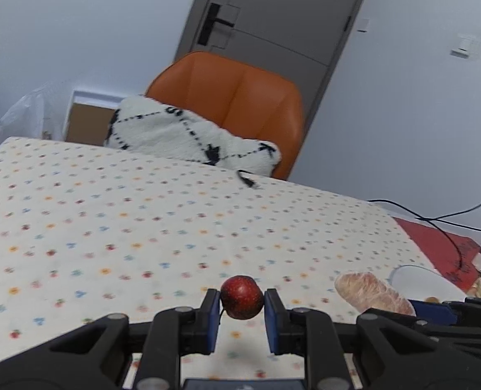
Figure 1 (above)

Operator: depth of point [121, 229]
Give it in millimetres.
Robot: From where the picture was taken, point [121, 229] is about 294mm away.
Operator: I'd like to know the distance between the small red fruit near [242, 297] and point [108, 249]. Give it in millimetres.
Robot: The 3D distance between the small red fruit near [242, 297] and point [108, 249] comes to 170mm.
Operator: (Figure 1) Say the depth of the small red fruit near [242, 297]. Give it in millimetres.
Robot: The z-distance from the camera to the small red fruit near [242, 297] is 144mm.
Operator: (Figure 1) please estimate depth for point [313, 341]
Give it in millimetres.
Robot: Point [313, 341] lies at roughly 80mm from the camera.
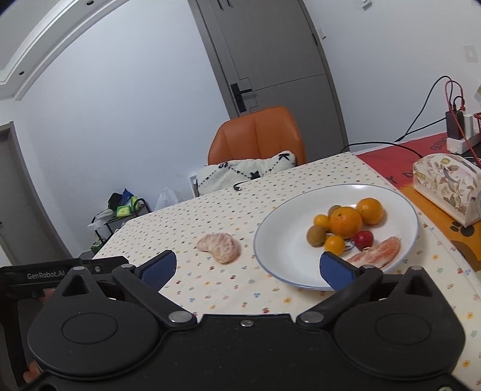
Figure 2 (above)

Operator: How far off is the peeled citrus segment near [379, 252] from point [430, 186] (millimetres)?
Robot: Measured point to point, point [430, 186] and the peeled citrus segment near [379, 252] are 179mm apart.
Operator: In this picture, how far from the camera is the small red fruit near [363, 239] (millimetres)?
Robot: Relative to the camera, the small red fruit near [363, 239] sits at a depth of 232mm.
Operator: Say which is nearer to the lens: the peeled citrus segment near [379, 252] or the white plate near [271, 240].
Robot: Depth-wise, of the peeled citrus segment near [379, 252] and the white plate near [271, 240], the nearer is the peeled citrus segment.
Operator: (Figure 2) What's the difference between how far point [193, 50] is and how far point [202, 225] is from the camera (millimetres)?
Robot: The distance from the camera to point [193, 50] exceeds that to point [202, 225] by 1022mm.
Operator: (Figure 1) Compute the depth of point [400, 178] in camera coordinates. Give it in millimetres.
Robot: Point [400, 178] has a depth from the camera of 1153mm.
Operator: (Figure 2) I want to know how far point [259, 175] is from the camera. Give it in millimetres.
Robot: The depth of point [259, 175] is 945mm.
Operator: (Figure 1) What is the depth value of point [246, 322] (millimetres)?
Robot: Looking through the camera, point [246, 322] is about 242mm away.
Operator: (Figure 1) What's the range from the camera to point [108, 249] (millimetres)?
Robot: Point [108, 249] is at a depth of 262mm.
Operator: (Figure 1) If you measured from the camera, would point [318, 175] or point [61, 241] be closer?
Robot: Depth-wise, of point [318, 175] and point [61, 241], the nearer is point [61, 241].
